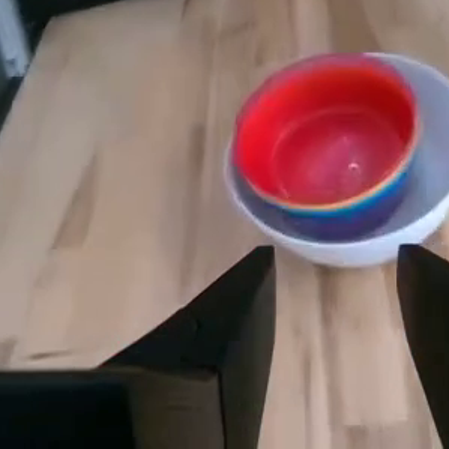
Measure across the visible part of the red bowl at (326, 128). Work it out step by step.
Actual span ~ 11.8 cm
Opposite edges: (234, 162), (415, 105)
Span in the image = sqrt((415 - 234)**2 + (162 - 105)**2) = 190 px
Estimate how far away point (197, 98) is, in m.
0.470
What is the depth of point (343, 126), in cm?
35.2
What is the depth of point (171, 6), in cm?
58.5
